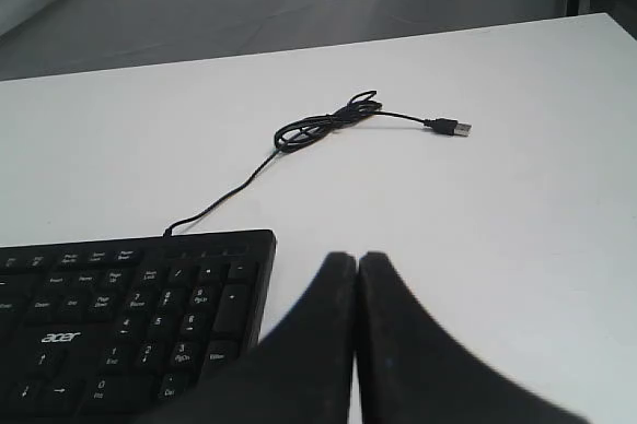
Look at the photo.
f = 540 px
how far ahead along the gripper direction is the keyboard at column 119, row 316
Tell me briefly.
16.7 centimetres in the pointing direction.
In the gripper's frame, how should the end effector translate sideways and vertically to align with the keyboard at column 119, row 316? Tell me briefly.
You'd move 13.3 centimetres left and 11.8 centimetres down.
